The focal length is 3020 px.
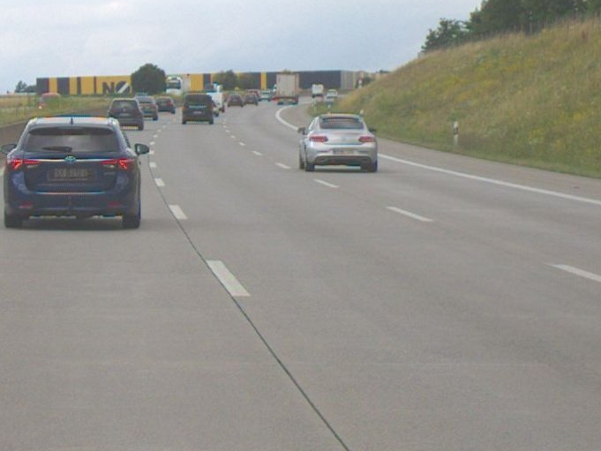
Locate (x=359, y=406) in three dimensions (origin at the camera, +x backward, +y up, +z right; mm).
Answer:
(-15789, -934, 307)

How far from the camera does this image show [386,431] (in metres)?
14.7

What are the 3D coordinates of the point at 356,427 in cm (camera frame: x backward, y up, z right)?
(-1485, -98, 27)

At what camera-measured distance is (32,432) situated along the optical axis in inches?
565

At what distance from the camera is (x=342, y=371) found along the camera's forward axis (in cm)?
1813

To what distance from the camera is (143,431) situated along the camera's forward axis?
1456 cm

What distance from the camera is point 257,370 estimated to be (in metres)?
18.1

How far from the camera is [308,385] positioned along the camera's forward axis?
56.1 feet

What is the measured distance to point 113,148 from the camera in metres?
37.2

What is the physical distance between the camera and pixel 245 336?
20.7m

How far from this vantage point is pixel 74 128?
121ft
